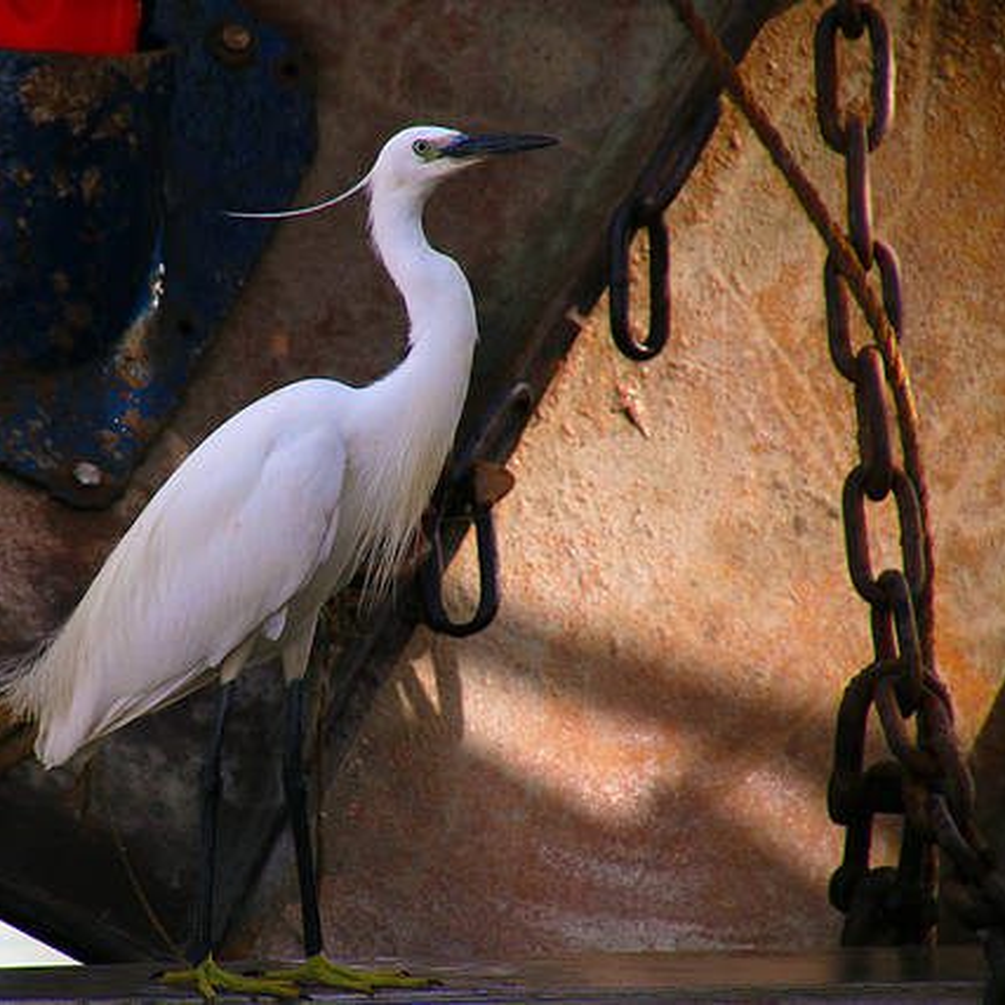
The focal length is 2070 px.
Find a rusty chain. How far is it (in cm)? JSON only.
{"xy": [657, 231], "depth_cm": 143.3}
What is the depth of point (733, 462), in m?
1.61
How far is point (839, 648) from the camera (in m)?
1.64
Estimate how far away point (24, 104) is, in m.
1.30
